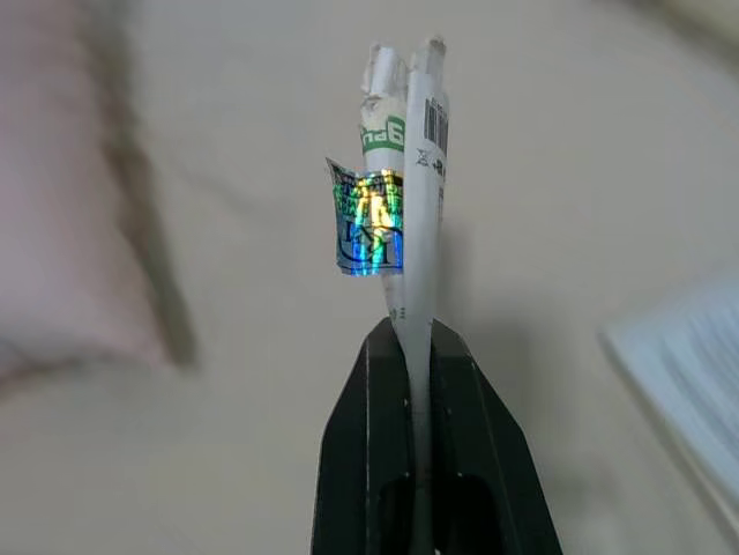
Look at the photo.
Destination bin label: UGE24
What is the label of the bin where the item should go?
The item should go in the bin labelled UGE24.
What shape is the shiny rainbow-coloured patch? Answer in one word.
Rectangular
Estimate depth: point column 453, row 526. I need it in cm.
6.9 centimetres.
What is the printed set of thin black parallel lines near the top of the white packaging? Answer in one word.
Barcode
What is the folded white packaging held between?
The black gripper jaws
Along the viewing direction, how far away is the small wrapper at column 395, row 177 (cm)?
10.1 centimetres.
